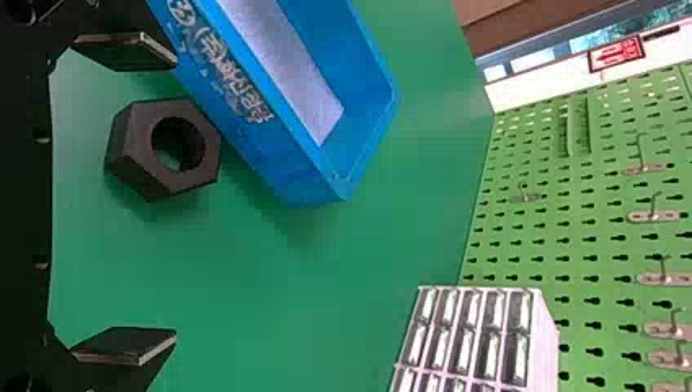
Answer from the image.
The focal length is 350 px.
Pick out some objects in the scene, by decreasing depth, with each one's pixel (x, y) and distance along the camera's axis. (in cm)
- red sign: [627, 49], 133.7 cm
- green pegboard: [581, 195], 84.7 cm
- metal pegboard hook: [642, 169], 80.7 cm
- metal pegboard hook: [652, 216], 71.6 cm
- metal pegboard hook: [661, 278], 62.9 cm
- metal pegboard hook: [674, 329], 57.0 cm
- black hexagonal nut: [164, 149], 35.9 cm
- blue plastic bin: [219, 69], 35.7 cm

